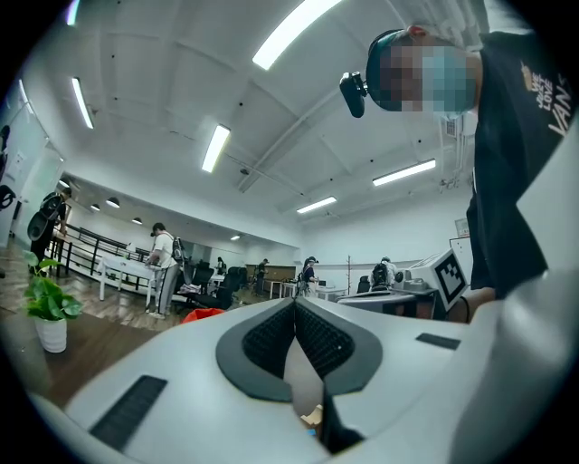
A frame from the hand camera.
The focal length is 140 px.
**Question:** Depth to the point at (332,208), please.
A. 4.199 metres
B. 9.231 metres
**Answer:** A.

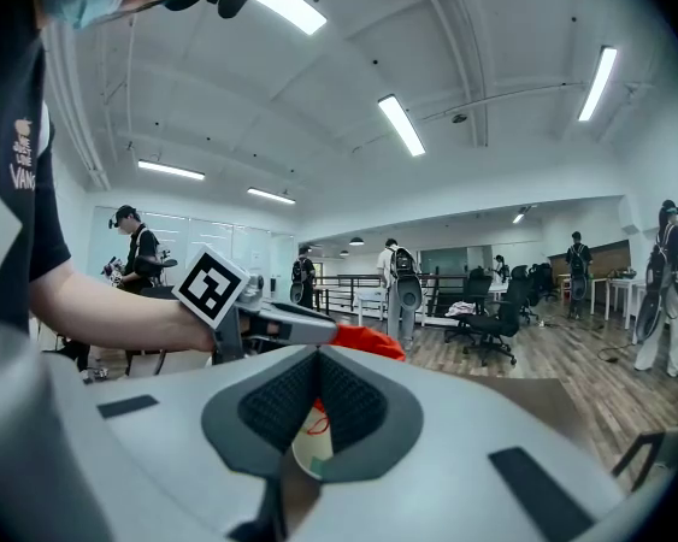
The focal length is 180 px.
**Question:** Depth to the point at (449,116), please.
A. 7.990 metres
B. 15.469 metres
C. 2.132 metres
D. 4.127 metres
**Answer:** C.

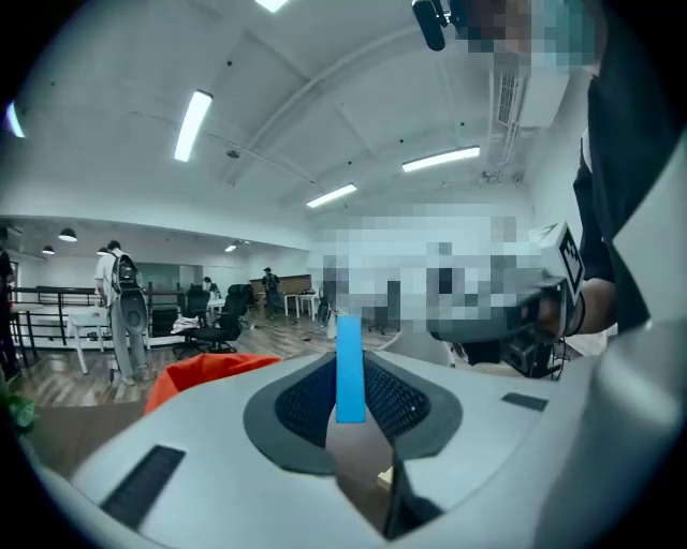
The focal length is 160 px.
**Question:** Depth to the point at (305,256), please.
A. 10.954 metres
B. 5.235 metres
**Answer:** B.

